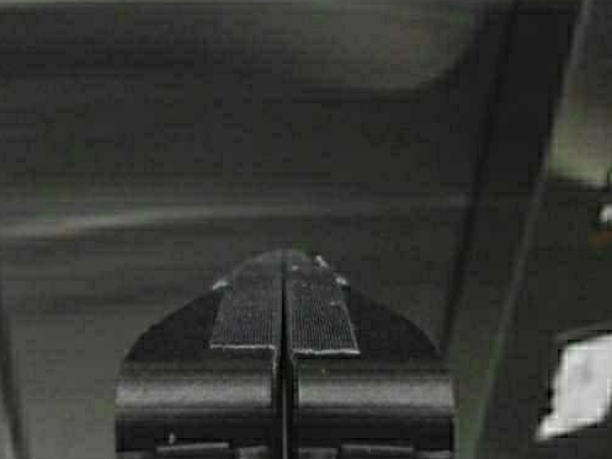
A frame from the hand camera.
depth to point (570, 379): 781 millimeters
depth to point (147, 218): 573 millimeters
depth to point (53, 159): 523 millimeters
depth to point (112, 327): 610 millimeters
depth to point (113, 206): 557 millimeters
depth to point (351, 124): 601 millimeters
